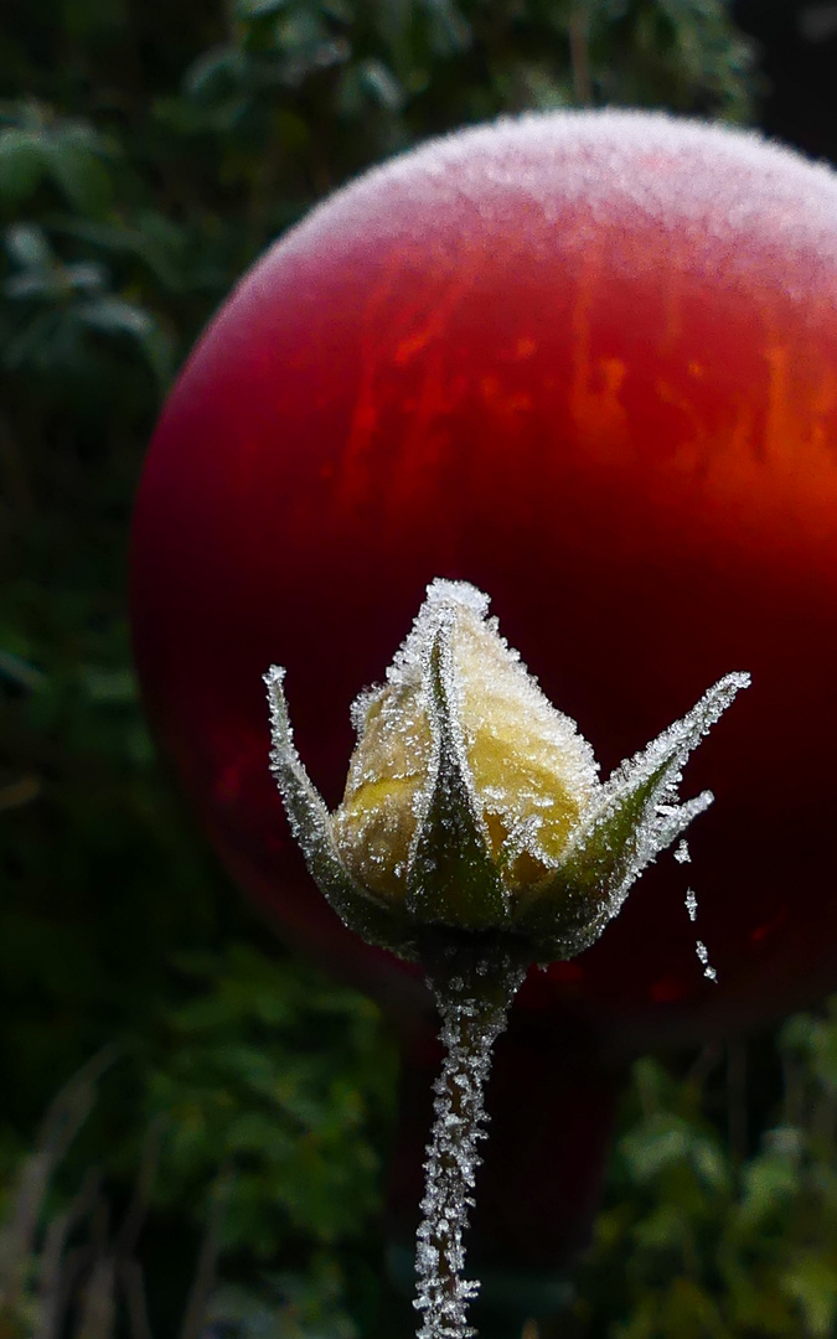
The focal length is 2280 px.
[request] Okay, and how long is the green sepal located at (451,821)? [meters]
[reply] about 0.025 m
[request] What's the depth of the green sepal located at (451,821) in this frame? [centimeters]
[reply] about 18.5 cm
